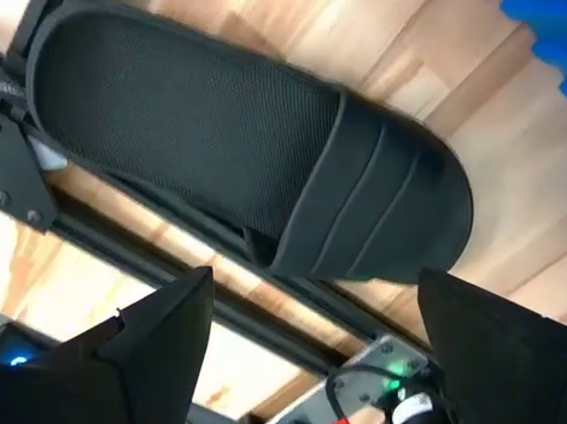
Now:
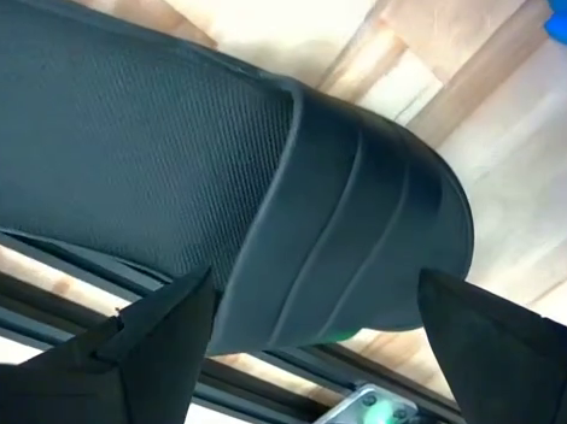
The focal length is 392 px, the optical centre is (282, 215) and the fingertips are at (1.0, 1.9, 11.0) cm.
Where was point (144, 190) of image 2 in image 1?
[233, 157]
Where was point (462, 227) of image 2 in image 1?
[463, 204]
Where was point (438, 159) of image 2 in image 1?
[446, 146]
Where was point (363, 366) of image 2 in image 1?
[384, 322]
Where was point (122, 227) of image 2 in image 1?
[216, 182]
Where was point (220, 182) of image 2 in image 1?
[285, 154]
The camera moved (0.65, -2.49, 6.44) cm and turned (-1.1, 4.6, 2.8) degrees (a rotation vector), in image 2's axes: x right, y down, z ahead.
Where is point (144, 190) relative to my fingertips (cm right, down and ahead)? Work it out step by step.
Match in image 1: (233, 157)
Lens distortion: small
With the camera's turn undone = (233, 157) rotated by (1.1, -4.6, -2.8) degrees = (197, 152)
Disparity in x = 197 - 144 = 53 px
Pixels from centre = 197 - 282 = -85 px
Depth = (focal length * move right - pixels from centre * move ahead) / disparity = (392 * 0.65 - (-85) * 6.44) / 53 = (254.8 - (-547.4)) / 53 = 802.2 / 53 = 15.1 cm
Right of the camera = (x - centre x) * depth / focal length = (144 - 282) * 15.1 / 392 = -5.3 cm
Down from the camera = (y - centre y) * depth / focal length = (190 - 215) * 15.1 / 392 = -1.0 cm
From the fingertips = (right, down, depth) - fingertips = (-5.3, -1.0, 15.1) - (1.0, 1.9, 11.0) = (-6.3, -2.9, 4.1) cm
If I closed now, would that point be between the fingertips? no
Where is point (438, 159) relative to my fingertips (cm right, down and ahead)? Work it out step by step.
Match in image 1: (446, 146)
Lens distortion: small
With the camera's turn undone = (446, 146) rotated by (1.1, -4.6, -2.8) degrees = (407, 133)
Disparity in x = 407 - 438 = -31 px
Pixels from centre = 407 - 282 = 125 px
Depth = (focal length * move right - pixels from centre * move ahead) / disparity = (392 * 0.65 - 125 * 6.44) / (-31) = (254.8 - 805) / (-31) = -550.2 / (-31) = 17.7 cm
Right of the camera = (x - centre x) * depth / focal length = (438 - 282) * 17.7 / 392 = 7.0 cm
Down from the camera = (y - centre y) * depth / focal length = (159 - 215) * 17.7 / 392 = -2.5 cm
From the fingertips = (right, down, depth) - fingertips = (7.0, -2.5, 17.7) - (1.0, 1.9, 11.0) = (6.0, -4.4, 6.7) cm
If I closed now, would that point be between the fingertips? no
